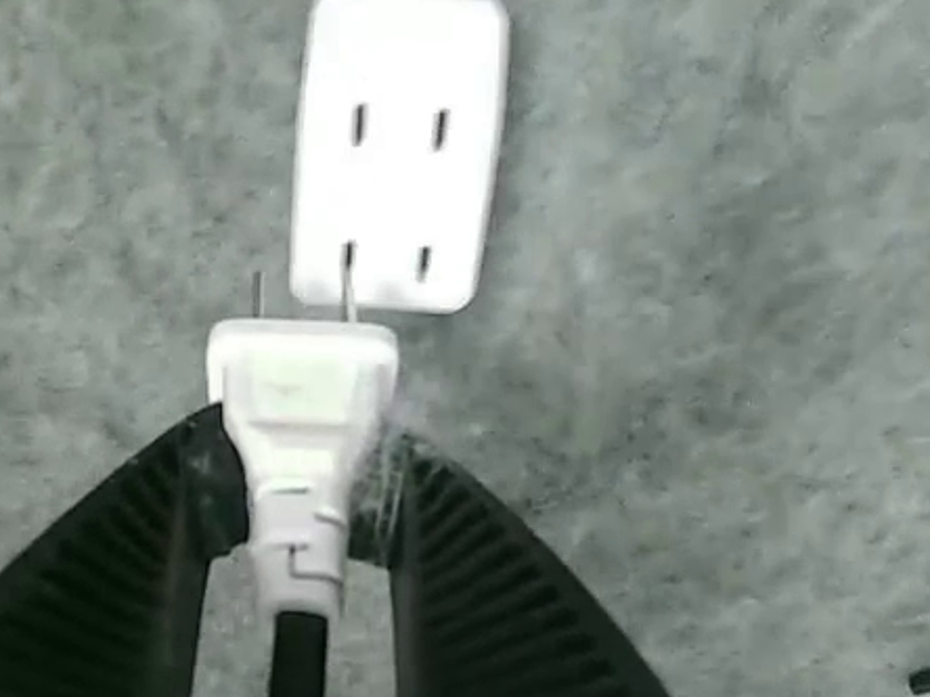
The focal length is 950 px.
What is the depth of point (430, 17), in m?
0.15
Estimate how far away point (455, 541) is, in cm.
10.7
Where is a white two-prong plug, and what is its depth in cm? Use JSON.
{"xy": [304, 400], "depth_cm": 12.3}
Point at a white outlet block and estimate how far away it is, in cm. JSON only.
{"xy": [401, 166], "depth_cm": 15.6}
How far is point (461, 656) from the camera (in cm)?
9.1
